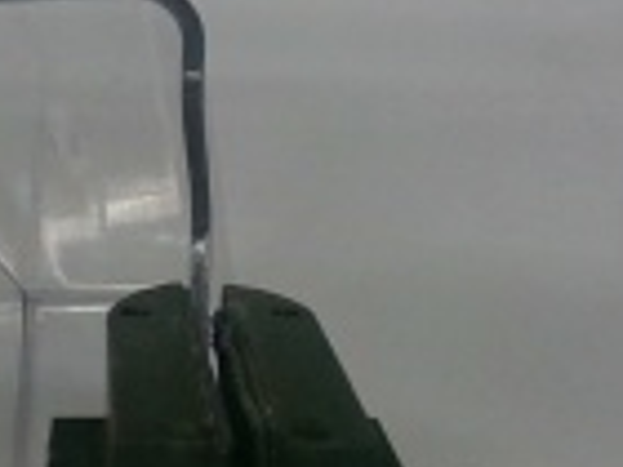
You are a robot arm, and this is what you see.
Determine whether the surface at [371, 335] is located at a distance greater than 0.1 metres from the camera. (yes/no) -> Yes.
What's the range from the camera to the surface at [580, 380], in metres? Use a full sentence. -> The camera sees the surface at [580, 380] at a depth of 0.186 metres.
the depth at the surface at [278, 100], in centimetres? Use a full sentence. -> The distance from the camera to the surface at [278, 100] is 20.4 centimetres.
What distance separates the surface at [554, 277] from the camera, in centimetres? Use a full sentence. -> The estimated depth of the surface at [554, 277] from the camera is 19.3 centimetres.
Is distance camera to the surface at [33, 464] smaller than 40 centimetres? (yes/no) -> Yes.
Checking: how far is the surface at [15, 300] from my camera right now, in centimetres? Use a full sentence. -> The surface at [15, 300] appears at a camera distance of 20.2 centimetres.
